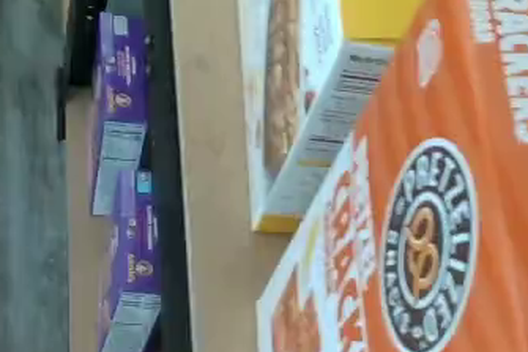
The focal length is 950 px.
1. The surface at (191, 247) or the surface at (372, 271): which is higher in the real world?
surface at (372, 271)
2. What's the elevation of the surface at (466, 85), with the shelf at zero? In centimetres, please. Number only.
20.4
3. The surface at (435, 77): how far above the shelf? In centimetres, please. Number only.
19.0
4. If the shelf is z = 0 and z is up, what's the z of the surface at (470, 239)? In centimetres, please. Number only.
19.5
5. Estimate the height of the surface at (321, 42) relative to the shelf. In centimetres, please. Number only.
11.2
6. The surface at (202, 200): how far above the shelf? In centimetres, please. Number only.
0.0
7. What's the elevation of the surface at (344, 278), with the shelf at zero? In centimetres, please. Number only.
11.7
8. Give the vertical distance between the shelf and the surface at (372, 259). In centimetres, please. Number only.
14.0
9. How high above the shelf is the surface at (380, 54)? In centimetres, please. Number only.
12.7
